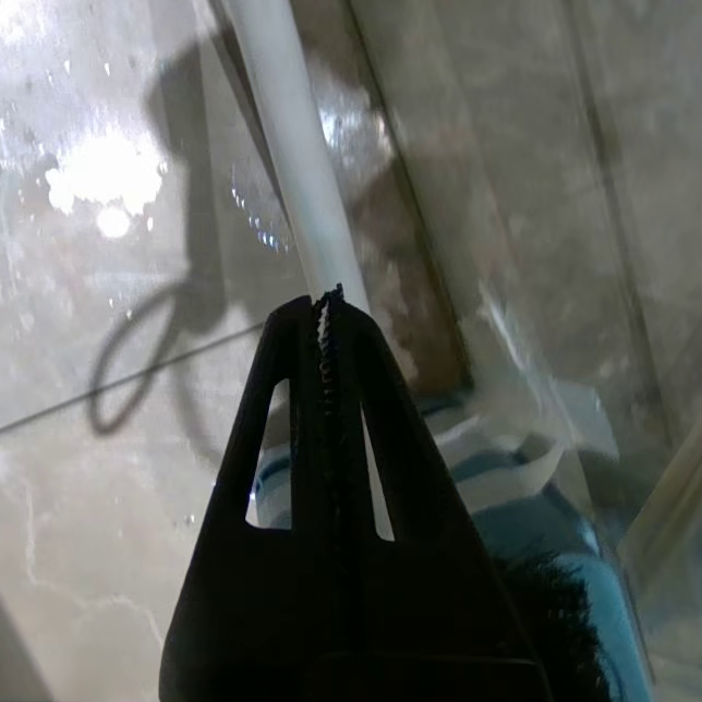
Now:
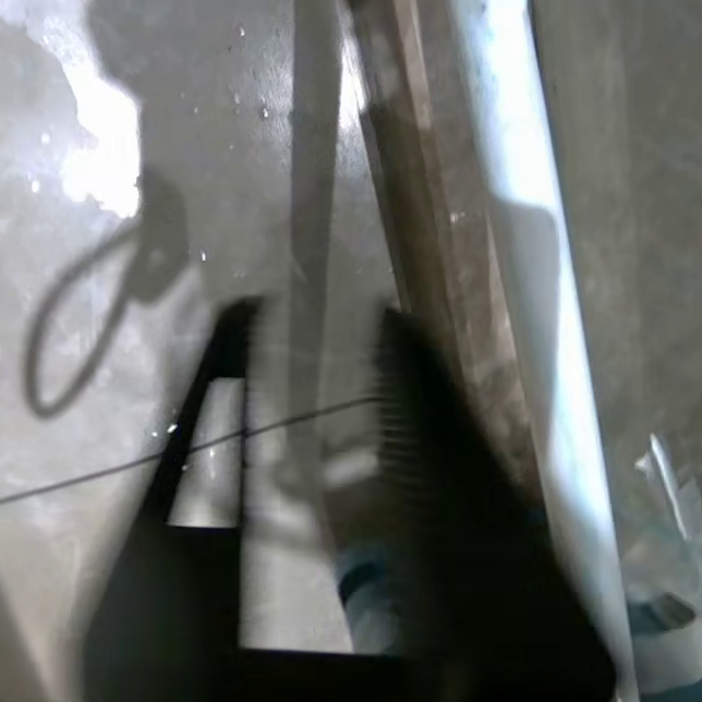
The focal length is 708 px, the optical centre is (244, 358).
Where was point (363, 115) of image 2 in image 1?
[224, 52]
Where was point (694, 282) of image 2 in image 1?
[569, 172]
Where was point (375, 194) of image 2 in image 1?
[247, 124]
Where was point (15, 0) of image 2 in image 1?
out of view
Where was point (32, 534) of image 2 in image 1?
out of view
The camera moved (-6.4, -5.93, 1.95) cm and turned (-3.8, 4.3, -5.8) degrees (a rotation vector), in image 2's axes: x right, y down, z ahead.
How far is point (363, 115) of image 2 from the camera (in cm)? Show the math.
Same point in image 1: (224, 52)
Lens distortion: small
Without the rotation = (224, 52) rotated by (3.8, -4.3, 5.8) degrees = (204, -10)
Disparity in x = 204 − 363 = -159 px
Pixels from centre = 204 − 244 = -40 px
Depth = (focal length × move right − pixels from centre × move ahead) / disparity = (708 × (-6.4) − (-40) × 1.95) / (-159) = (-4531.2 − (-78)) / (-159) = -4453.2 / (-159) = 28.0 cm
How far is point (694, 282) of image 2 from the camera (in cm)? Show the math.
Same point in image 1: (569, 172)
Lens distortion: small
Without the rotation = (569, 172) rotated by (3.8, -4.3, 5.8) degrees = (531, 159)
Disparity in x = 531 − 694 = -163 px
Pixels from centre = 531 − 244 = 287 px
Depth = (focal length × move right − pixels from centre × move ahead) / disparity = (708 × (-6.4) − 287 × 1.95) / (-163) = (-4531.2 − 559.65) / (-163) = -5090.85 / (-163) = 31.2 cm
